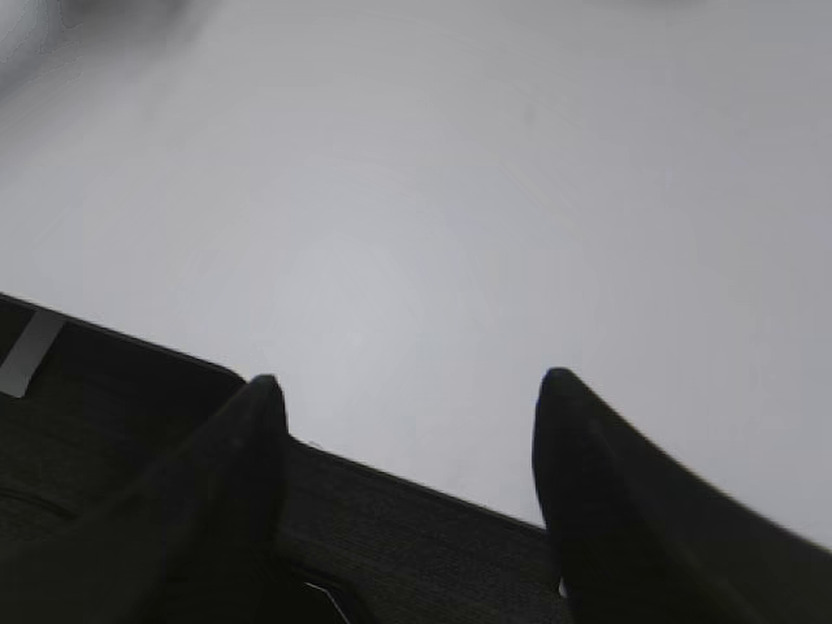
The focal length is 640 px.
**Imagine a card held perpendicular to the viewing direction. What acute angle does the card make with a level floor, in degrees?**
23°

